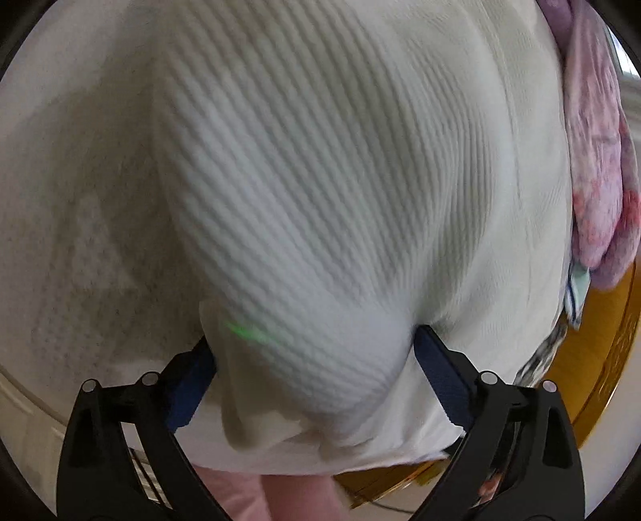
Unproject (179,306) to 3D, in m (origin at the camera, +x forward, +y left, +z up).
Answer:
(0.085, 0.056, -0.019)

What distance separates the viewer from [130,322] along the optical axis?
0.077 meters

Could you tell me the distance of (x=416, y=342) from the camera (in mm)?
105

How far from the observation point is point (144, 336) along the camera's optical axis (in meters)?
0.082

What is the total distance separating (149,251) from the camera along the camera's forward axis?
7.3 cm

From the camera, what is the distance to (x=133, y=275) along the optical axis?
7.3 centimetres

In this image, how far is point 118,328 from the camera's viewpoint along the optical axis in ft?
0.248

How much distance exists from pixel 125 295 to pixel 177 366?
0.115 feet

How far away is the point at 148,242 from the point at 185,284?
0.021 metres

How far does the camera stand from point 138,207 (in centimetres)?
6.6

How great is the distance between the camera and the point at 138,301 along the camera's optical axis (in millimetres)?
76

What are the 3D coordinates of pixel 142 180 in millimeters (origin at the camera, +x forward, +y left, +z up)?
(63, 59, 26)

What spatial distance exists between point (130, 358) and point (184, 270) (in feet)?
0.185

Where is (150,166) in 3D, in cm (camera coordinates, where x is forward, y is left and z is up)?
(6.3, 5.6, 3.0)

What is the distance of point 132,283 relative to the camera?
0.240 ft
